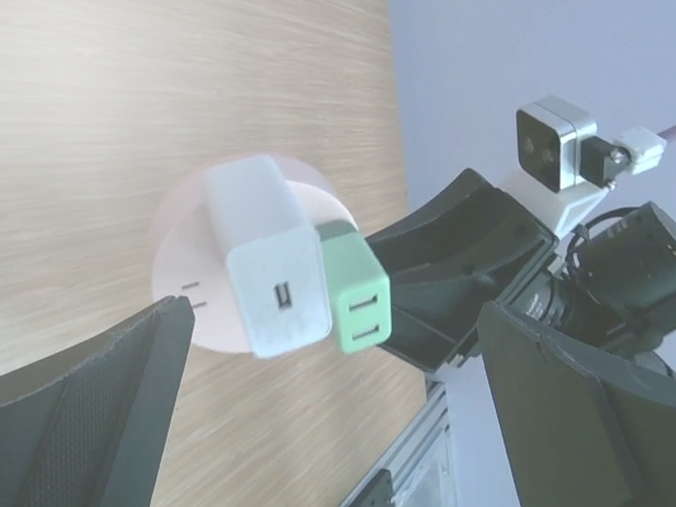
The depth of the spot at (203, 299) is 9 in.
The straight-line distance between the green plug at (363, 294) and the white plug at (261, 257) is 2 in.
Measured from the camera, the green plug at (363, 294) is 8 in away.
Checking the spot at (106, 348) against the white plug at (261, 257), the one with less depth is the spot at (106, 348).
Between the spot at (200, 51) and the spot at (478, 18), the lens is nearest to the spot at (200, 51).
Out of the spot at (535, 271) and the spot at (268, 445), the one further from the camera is the spot at (268, 445).
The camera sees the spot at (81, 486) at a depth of 4 in.
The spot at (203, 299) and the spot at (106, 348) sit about 5 in from each other.
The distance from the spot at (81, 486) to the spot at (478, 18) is 26 in.
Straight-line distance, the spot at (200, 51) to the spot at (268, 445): 13 in.
